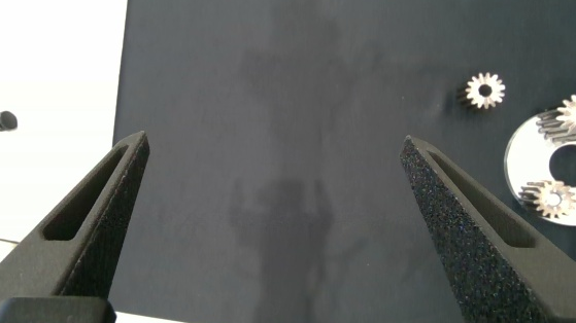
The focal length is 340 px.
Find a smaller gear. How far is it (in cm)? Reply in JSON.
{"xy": [548, 195], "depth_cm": 37.0}
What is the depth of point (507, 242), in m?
0.08
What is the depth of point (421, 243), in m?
0.41
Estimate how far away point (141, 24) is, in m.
0.47
